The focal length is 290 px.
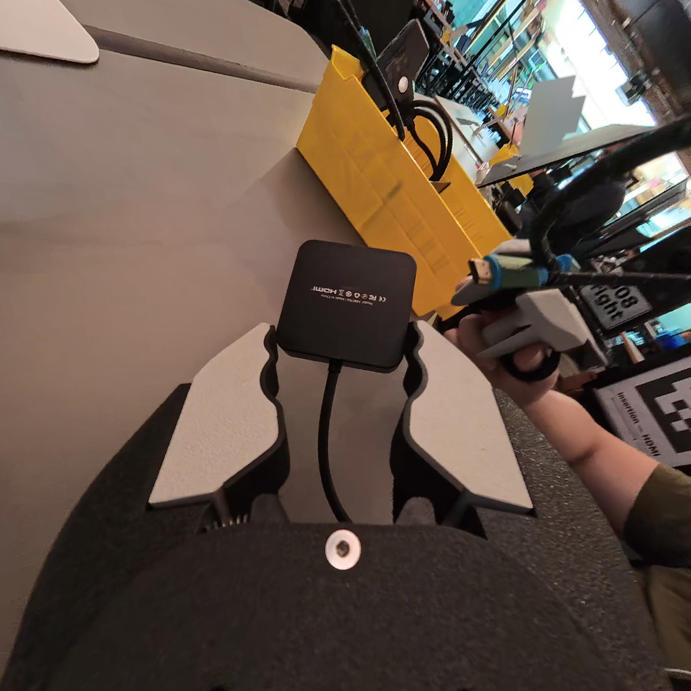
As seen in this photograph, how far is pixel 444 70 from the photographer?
446.9 cm

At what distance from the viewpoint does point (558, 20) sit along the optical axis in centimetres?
430.8

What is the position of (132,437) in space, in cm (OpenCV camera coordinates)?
(-5.3, 2.3, 7.2)

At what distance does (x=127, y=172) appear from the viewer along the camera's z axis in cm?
20.2

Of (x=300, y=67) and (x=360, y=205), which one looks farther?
(x=300, y=67)

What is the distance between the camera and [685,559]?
29.0 cm

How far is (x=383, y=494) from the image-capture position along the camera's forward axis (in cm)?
22.3

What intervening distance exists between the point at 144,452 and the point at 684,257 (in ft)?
1.007

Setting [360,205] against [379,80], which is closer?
[379,80]

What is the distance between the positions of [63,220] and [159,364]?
0.097m

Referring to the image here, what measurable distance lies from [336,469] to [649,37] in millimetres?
6700

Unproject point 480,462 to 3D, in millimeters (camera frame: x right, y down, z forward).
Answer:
(32, 27, 68)

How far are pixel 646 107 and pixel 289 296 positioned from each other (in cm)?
676.9

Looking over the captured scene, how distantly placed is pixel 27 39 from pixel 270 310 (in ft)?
0.771

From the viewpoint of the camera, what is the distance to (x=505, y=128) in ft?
10.056

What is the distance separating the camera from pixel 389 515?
0.714ft

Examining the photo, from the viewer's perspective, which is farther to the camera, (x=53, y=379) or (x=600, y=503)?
(x=600, y=503)

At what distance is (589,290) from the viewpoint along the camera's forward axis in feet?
0.785

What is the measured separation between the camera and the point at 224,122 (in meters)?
0.294

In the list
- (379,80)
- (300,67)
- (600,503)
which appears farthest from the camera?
(300,67)

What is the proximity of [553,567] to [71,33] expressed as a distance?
0.400 meters

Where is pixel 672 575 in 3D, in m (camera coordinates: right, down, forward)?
(0.319, 0.224, 0.286)

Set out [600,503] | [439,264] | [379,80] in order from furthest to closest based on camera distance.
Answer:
[600,503] → [439,264] → [379,80]
